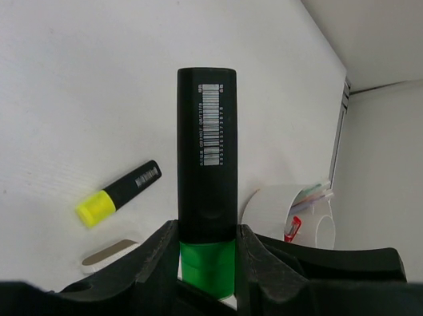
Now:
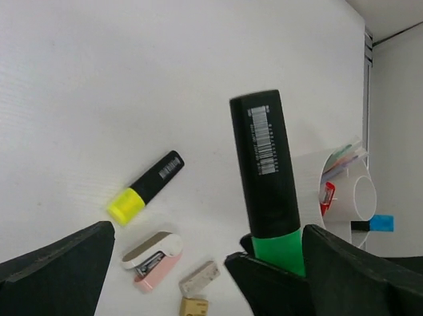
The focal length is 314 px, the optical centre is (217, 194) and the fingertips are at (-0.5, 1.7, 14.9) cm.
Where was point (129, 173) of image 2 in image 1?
[105, 176]
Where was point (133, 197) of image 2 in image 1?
[104, 200]
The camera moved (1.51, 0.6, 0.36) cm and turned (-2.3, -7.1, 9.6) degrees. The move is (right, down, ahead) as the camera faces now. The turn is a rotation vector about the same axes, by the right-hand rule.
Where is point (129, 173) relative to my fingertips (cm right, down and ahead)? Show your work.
In image 1: (105, 176)
Lens distortion: small
Corrected for the turn = (105, 176) rotated by (2.3, 7.1, -9.6) degrees = (144, 179)
Disparity in x = 144 - 129 = 15 px
Pixels from centre = 144 - 217 = -73 px
Depth = (focal length * move right - pixels from centre * move ahead) / disparity = (314 * 1.51 - (-73) * 0.36) / 15 = (474.14 - (-26.28)) / 15 = 500.42 / 15 = 33.4 cm
Right of the camera = (x - centre x) * depth / focal length = (129 - 217) * 33.4 / 314 = -9.4 cm
Down from the camera = (y - centre y) * depth / focal length = (173 - 194) * 33.4 / 314 = -2.2 cm
From the fingertips = (right, down, depth) - fingertips = (-9.4, -2.2, 33.4) - (-0.5, 1.7, 14.9) = (-8.9, -3.9, 18.5) cm
Between the fingers? no
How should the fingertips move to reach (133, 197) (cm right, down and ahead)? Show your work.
In image 1: (104, 200)
Lens distortion: small
Corrected for the turn = (104, 200) rotated by (2.3, 7.1, -9.6) degrees = (148, 202)
Disparity in x = 148 - 133 = 15 px
Pixels from centre = 148 - 217 = -69 px
Depth = (focal length * move right - pixels from centre * move ahead) / disparity = (314 * 1.51 - (-69) * 0.36) / 15 = (474.14 - (-24.84)) / 15 = 498.98 / 15 = 33.3 cm
Right of the camera = (x - centre x) * depth / focal length = (133 - 217) * 33.3 / 314 = -8.9 cm
Down from the camera = (y - centre y) * depth / focal length = (197 - 194) * 33.3 / 314 = 0.3 cm
From the fingertips = (right, down, depth) - fingertips = (-8.9, 0.3, 33.3) - (-0.5, 1.7, 14.9) = (-8.4, -1.4, 18.4) cm
Between the fingers? no
